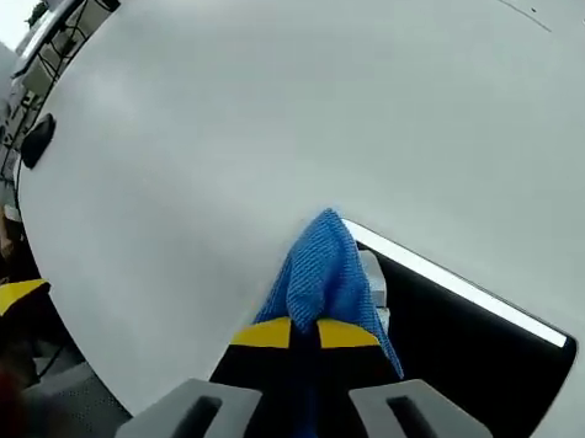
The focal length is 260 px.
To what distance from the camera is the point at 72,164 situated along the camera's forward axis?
0.708 ft

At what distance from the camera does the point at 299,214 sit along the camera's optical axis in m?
0.154

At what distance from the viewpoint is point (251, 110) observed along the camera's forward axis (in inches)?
6.95

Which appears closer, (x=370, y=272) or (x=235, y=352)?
(x=235, y=352)

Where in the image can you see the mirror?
(461,353)

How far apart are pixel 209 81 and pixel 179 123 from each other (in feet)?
0.150

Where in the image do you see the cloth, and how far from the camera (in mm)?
(320,272), 109 mm

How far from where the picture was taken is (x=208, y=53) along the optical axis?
203 millimetres

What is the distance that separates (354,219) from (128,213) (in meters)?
0.171

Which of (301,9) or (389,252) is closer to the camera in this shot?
(389,252)

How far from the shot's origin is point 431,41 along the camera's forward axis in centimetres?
16.3

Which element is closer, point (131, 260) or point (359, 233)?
point (359, 233)

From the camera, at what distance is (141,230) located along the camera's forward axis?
17.4 centimetres

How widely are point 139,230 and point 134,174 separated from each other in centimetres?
5.1

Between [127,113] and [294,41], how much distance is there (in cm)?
17.9

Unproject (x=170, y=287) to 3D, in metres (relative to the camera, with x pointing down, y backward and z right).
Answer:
(0.048, -0.160, -0.083)

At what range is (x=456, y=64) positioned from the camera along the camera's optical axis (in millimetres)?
154

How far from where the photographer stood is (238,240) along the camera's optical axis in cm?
15.8

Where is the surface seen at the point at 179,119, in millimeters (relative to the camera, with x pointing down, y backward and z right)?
(-81, -189, -94)
